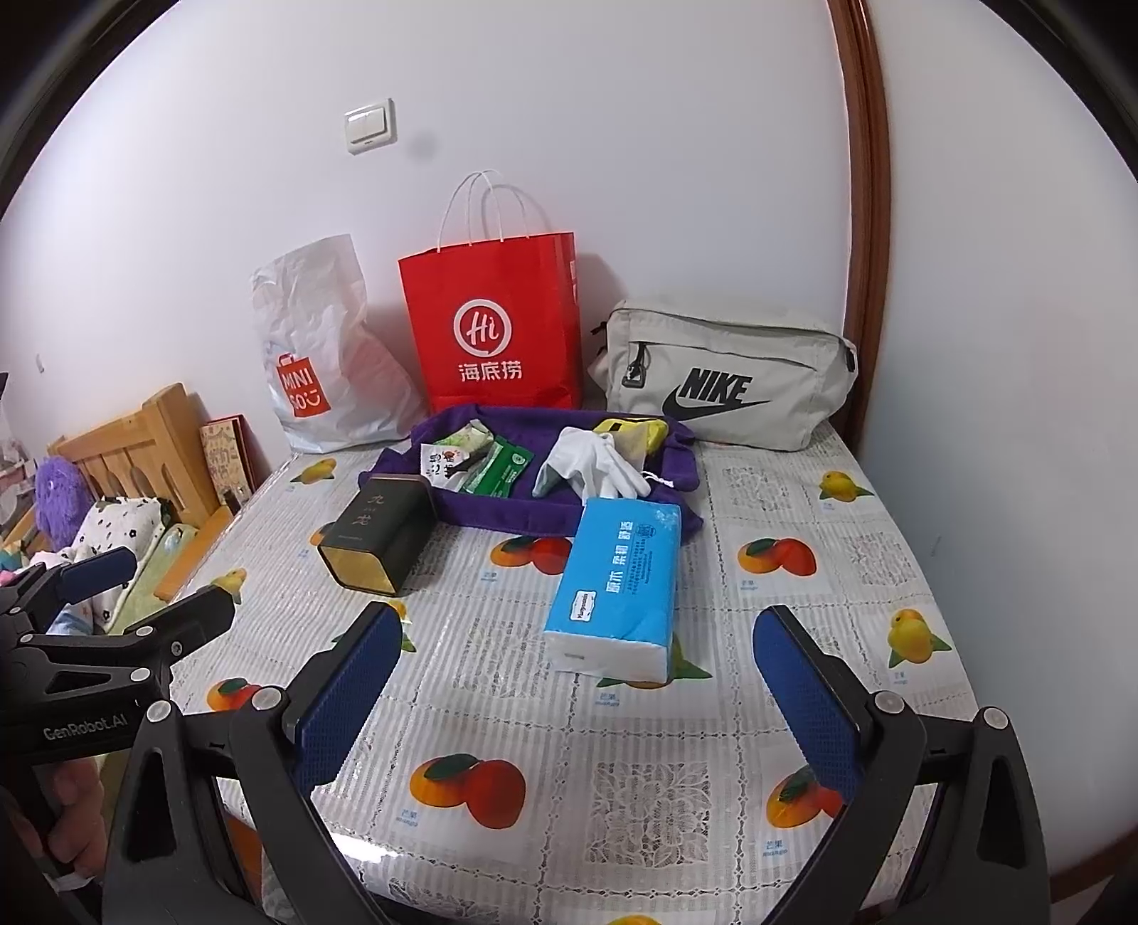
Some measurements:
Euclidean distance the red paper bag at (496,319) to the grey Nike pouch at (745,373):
0.34m.
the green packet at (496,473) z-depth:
0.52m.
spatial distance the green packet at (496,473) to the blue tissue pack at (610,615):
0.27m.
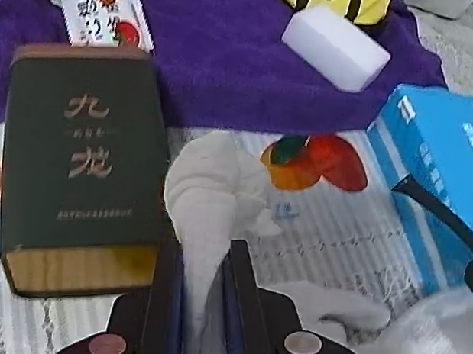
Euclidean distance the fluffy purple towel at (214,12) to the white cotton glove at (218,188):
0.29m.
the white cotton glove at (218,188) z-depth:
0.13m.
